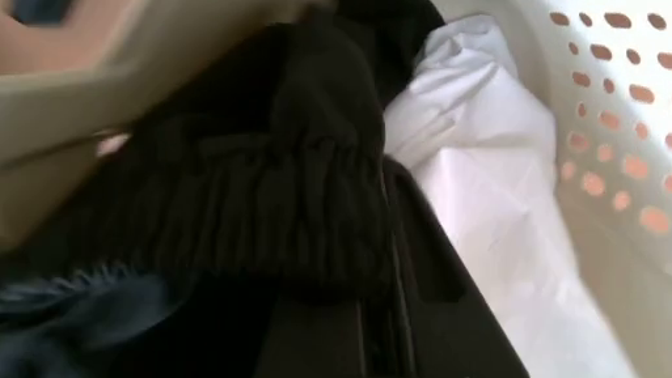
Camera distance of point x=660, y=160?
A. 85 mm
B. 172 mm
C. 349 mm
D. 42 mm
C
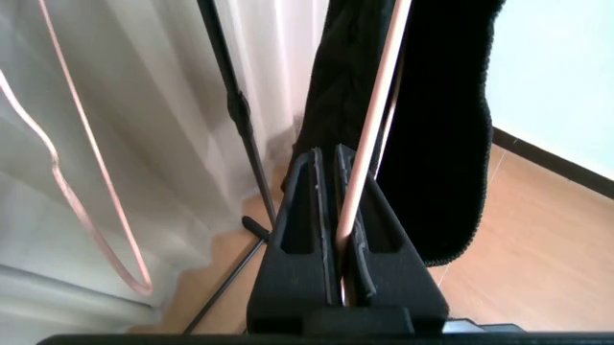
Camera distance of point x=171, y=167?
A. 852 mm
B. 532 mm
A
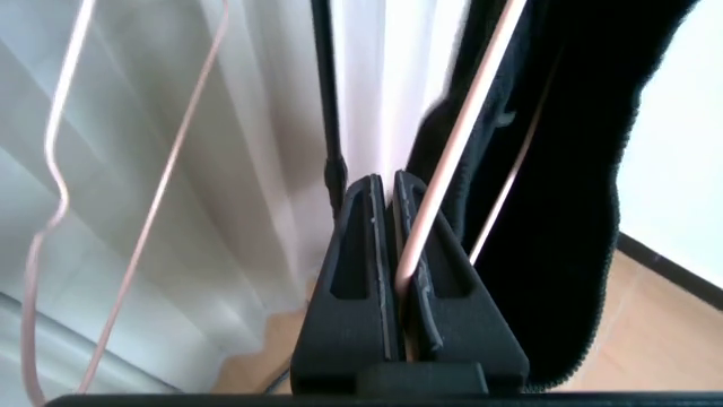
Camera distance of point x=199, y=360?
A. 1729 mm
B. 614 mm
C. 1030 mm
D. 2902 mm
C
